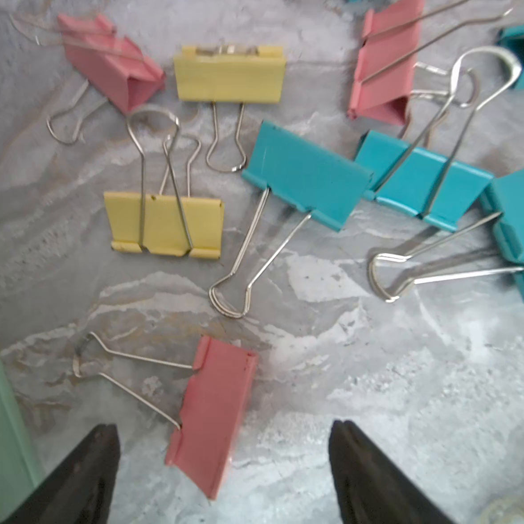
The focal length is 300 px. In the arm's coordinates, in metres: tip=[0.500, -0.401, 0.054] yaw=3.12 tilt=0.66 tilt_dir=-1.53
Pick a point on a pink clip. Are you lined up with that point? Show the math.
Pink clip: at (210, 406)
Where the gripper would land if lowered vertically: (226, 413)
Offset right in the image: about -0.006 m
Offset up in the image: about 0.002 m
Image right, in the arm's axes = (cos(yaw), sin(yaw)) = (cos(3.12), sin(3.12)) = (-1.000, 0.022)
Image up, in the arm's axes = (-sin(yaw), cos(yaw)) = (-0.022, -1.000)
Move = offset right * image right + offset up * image up = -0.006 * (-1.000, 0.022) + 0.002 * (-0.022, -1.000) = (0.006, -0.002) m
Target = tip + move = (0.500, -0.401) + (0.006, -0.002) = (0.506, -0.403) m
Length of the move = sqrt(0.006^2 + (-0.002)^2) = 0.006 m
Lined up (within 0.02 m)? 0.006 < 0.02, so yes
